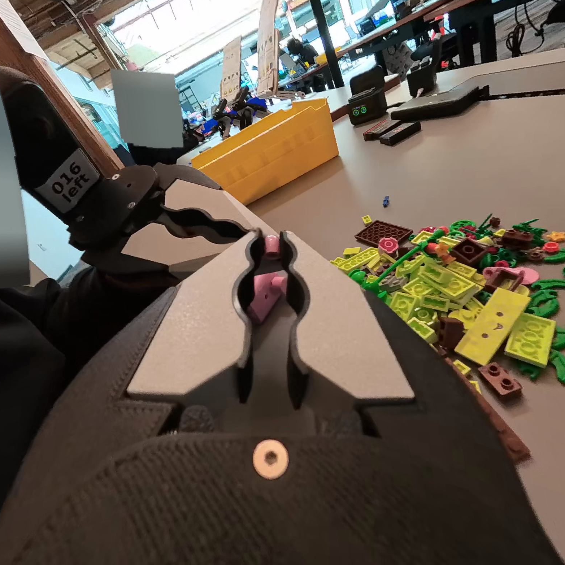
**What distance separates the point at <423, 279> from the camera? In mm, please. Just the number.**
208

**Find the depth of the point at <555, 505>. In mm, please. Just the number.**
124

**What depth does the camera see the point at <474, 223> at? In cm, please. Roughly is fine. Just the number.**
25

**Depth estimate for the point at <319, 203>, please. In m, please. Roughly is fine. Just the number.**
0.42

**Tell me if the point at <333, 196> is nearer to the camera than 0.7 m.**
Yes.

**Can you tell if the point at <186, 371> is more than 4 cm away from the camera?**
Yes.

